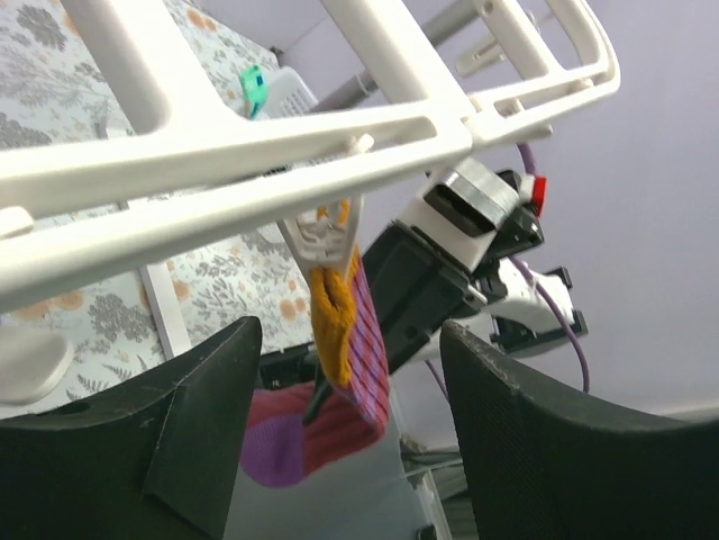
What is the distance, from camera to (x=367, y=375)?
0.705 ft

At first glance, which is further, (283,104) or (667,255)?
(283,104)

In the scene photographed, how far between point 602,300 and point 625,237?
115 millimetres

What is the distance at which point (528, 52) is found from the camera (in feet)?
0.82

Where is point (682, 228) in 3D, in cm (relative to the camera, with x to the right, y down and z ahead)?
(54.0, -7.3, 70.9)

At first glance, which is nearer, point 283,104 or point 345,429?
point 345,429

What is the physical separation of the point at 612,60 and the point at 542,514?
10.37 inches

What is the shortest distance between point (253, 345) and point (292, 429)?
135 mm

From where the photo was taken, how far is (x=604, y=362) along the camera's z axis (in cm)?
77.6

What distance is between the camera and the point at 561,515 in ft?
0.22

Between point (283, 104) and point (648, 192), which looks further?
point (283, 104)

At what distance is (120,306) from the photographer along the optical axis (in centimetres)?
53.7

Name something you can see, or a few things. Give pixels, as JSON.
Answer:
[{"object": "sock", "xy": [351, 338]}]

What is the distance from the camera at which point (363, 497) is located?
2.592 ft

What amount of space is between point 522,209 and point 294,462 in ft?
0.64

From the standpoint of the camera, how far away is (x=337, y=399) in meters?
0.24

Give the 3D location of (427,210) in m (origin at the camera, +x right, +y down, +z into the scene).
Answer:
(0.047, -0.039, 0.270)

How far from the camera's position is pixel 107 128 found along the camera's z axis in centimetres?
58.9
